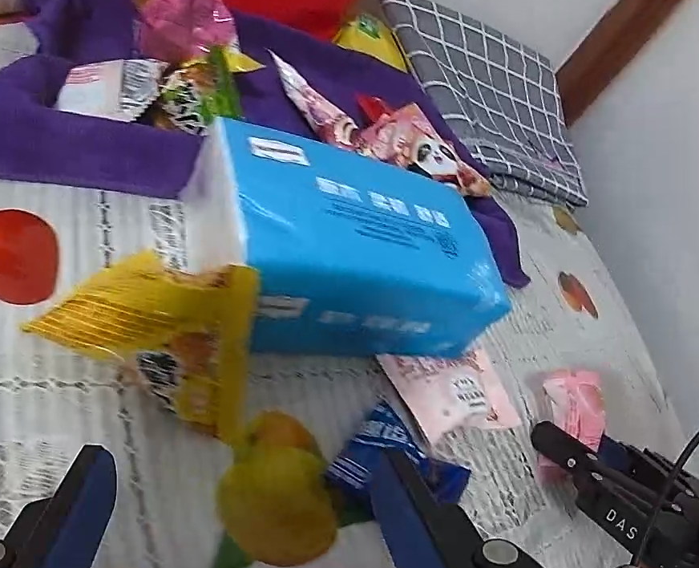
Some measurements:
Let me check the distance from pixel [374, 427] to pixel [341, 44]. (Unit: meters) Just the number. 0.386
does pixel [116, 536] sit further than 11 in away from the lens no
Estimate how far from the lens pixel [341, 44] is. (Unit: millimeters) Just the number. 452
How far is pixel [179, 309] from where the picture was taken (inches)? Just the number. 5.8
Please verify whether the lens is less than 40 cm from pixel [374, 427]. yes
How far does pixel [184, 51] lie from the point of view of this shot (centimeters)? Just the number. 27.7
